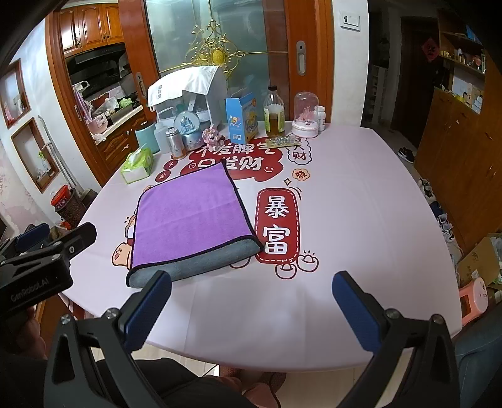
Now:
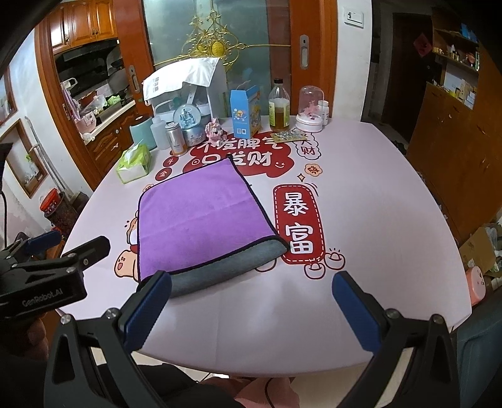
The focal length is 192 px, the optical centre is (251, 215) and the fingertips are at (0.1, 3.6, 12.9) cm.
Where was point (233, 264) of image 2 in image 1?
[210, 259]
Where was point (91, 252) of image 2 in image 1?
[77, 239]
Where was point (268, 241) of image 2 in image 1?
[244, 240]
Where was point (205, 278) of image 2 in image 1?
[185, 270]
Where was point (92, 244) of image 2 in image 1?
[78, 231]
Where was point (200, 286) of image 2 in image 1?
[179, 276]
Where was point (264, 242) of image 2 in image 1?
[240, 241]
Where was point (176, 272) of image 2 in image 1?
[161, 263]
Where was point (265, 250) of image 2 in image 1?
[240, 249]
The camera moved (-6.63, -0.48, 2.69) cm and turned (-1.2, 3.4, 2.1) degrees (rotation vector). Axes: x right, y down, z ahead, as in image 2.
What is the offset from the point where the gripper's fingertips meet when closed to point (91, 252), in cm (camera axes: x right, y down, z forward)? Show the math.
In image 1: (77, 239)
Lens distortion: too large to triangulate
Estimated depth ≈ 11.0 cm
Right of the camera ≈ -12.6 cm
Down from the camera ≈ 2.9 cm
Offset = (right, down, depth) - fingertips = (-12.6, 2.9, 11.0) - (0.1, 3.6, 12.9) = (-12.7, -0.7, -1.9) cm
Between the fingers? no
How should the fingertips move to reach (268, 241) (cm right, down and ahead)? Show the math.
In image 1: (244, 240)
Lens distortion: small
Corrected for the turn = (244, 240) rotated by (1.2, -3.4, -2.1) degrees = (233, 236)
Disparity in x = 233 - 268 = -35 px
Pixels from centre = 233 - 251 = -18 px
Depth = (focal length × move right - pixels from centre × move ahead) / disparity = (192 × (-6.63) - (-18) × 2.69) / (-35) = (-1272.96 - (-48.42)) / (-35) = -1224.54 / (-35) = 35.0 cm
Right of the camera = (x - centre x) × depth / focal length = (268 - 251) × 35.0 / 192 = 3.1 cm
Down from the camera = (y - centre y) × depth / focal length = (241 - 215) × 35.0 / 192 = 4.7 cm
Offset = (right, down, depth) - fingertips = (3.1, 4.7, 35.0) - (0.1, 3.6, 12.9) = (3.0, 1.1, 22.1) cm
Between the fingers? no
